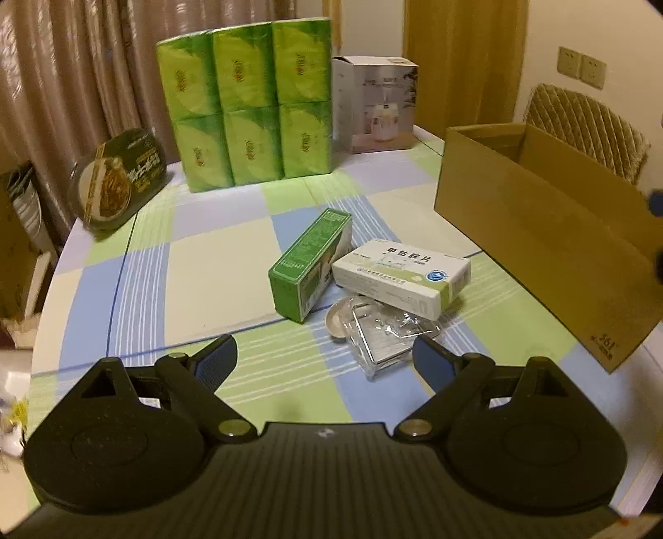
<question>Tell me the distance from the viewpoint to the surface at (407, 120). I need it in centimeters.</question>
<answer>54.3 cm</answer>
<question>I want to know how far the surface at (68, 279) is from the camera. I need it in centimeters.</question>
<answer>32.4 cm</answer>
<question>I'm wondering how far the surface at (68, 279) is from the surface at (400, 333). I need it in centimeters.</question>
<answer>43.3 cm</answer>
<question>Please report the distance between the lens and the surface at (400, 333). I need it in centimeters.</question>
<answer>25.1 cm</answer>
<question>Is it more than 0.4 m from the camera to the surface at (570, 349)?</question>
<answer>No</answer>
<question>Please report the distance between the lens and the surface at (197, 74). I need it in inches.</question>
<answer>13.5 in</answer>
